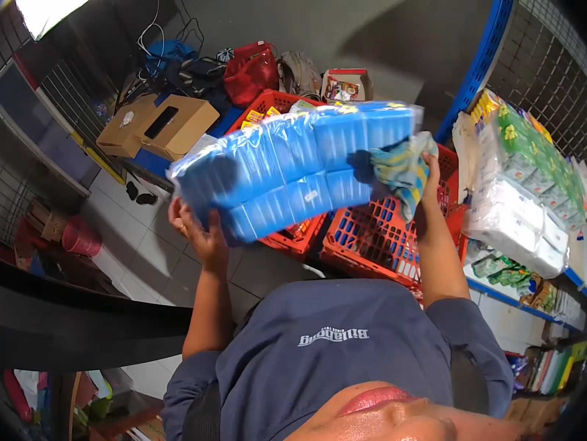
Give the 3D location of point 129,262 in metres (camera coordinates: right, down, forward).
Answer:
(-1.173, 0.318, 1.283)

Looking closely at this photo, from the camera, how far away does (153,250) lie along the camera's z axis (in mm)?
1329

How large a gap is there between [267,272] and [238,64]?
3.474 ft

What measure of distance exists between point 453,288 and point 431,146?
0.811 feet

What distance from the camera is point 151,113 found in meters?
0.724

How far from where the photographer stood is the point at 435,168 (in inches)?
12.78

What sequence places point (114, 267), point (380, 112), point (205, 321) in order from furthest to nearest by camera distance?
point (114, 267) → point (205, 321) → point (380, 112)

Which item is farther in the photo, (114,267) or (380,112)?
(114,267)

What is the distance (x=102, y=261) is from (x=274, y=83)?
1694mm

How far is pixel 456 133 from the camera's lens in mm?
532

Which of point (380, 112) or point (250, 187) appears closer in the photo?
point (380, 112)

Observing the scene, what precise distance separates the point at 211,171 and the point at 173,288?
126.5cm

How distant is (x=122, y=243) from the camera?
52.37 inches

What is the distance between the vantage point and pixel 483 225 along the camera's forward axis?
0.323 metres

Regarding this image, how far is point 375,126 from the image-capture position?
313 millimetres

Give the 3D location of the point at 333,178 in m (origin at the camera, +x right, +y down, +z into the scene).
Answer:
(0.073, -0.075, 0.396)

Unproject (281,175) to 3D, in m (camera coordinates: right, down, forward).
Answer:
(-0.019, -0.075, 0.372)

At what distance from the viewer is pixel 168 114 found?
2.362 ft

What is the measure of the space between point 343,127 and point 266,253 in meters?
1.014

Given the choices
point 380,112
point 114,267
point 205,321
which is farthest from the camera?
point 114,267

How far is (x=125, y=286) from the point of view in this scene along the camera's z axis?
48.55 inches

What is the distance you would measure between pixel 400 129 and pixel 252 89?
0.616 meters
